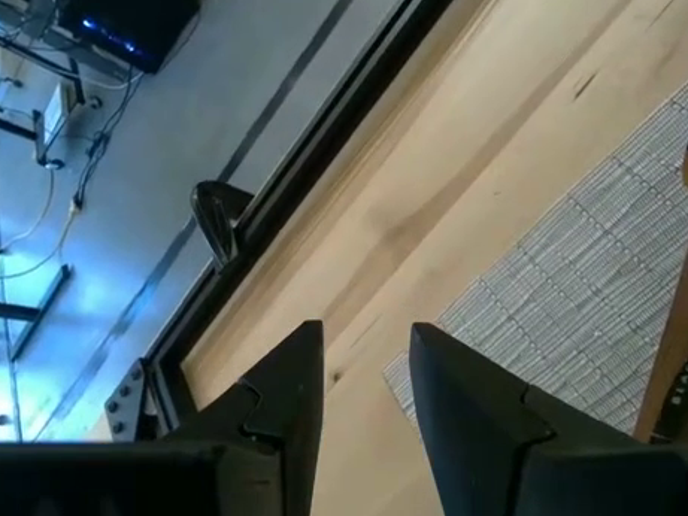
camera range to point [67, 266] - 289.3 centimeters
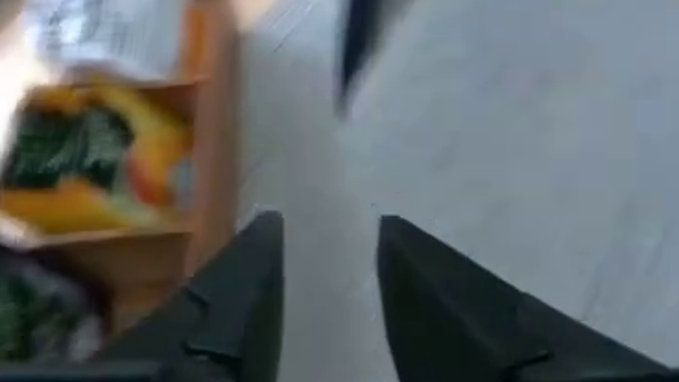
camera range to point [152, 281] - 25.6 centimeters
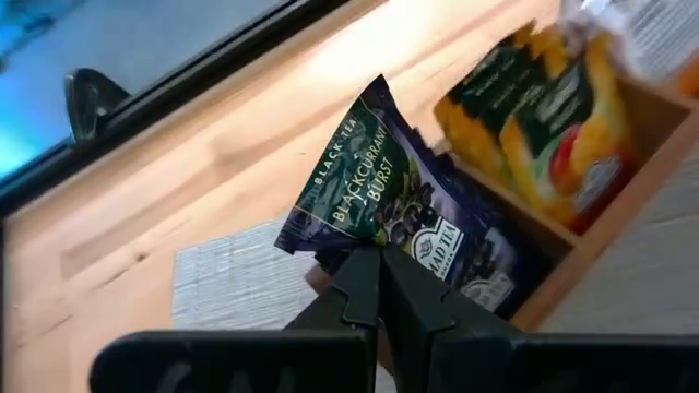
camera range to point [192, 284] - 23.0 centimeters
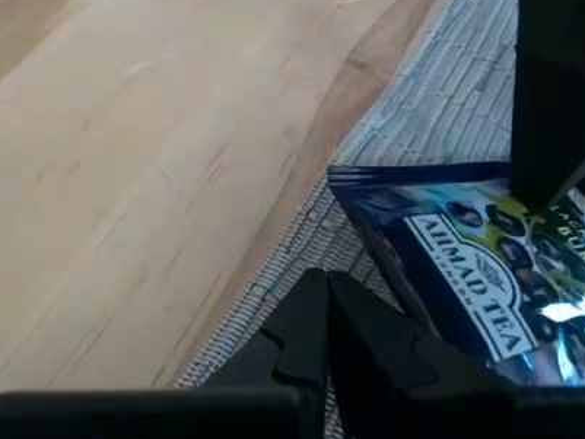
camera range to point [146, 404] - 3.5 centimeters
